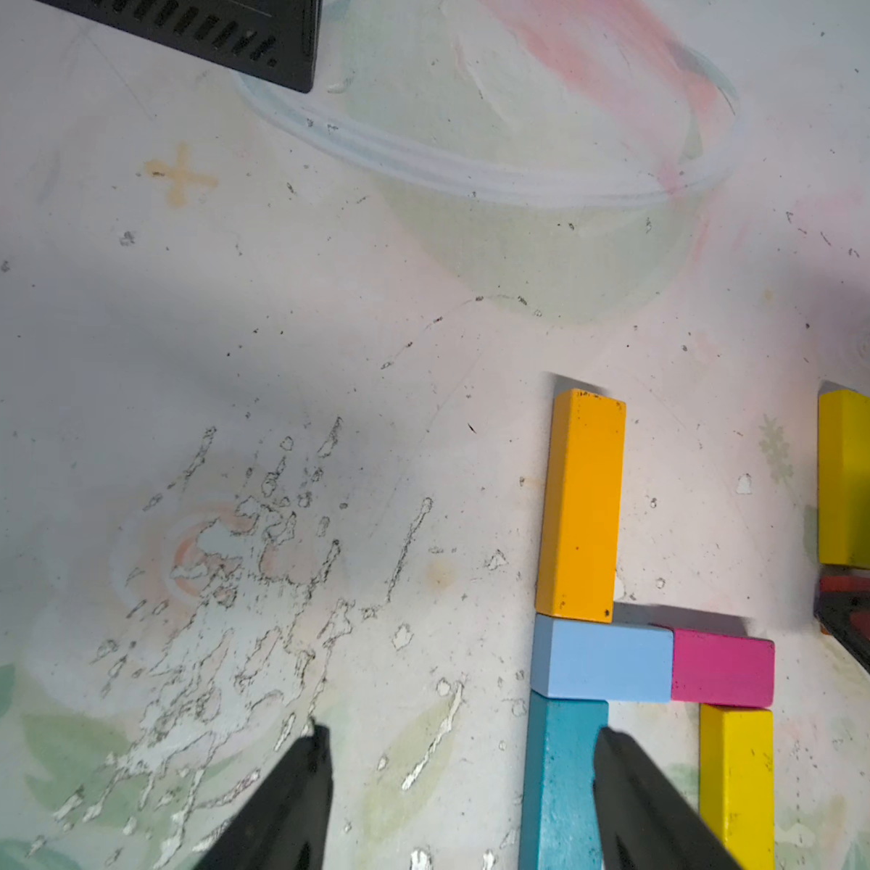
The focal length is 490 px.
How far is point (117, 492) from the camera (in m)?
0.163
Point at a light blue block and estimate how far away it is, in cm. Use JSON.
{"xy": [590, 660], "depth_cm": 19.7}
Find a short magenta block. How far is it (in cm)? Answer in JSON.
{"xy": [726, 668], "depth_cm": 21.8}
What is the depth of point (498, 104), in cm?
22.7
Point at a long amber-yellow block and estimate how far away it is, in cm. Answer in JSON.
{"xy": [581, 481], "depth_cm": 20.3}
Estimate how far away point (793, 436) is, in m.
0.269
